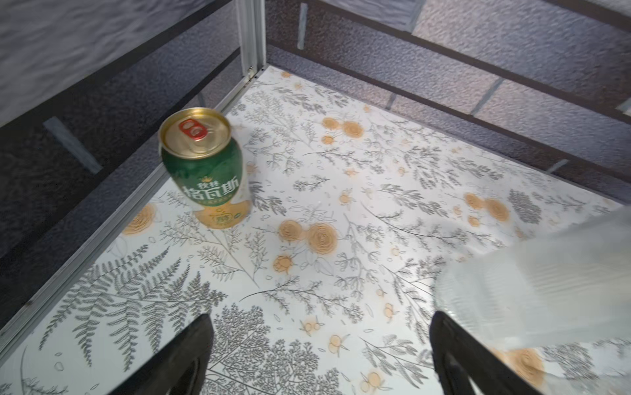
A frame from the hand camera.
farther one between the surface at (219,326) and the surface at (560,139): surface at (560,139)
camera range to the surface at (559,299) (metres): 0.165
depth to the surface at (193,355) (metres): 0.081
the surface at (79,87) camera depth (metres): 0.212
estimated 3D distance, the surface at (79,87) to the surface at (280,24) (metres): 0.327
camera-nearest of the surface at (382,246) and the surface at (280,24): surface at (382,246)
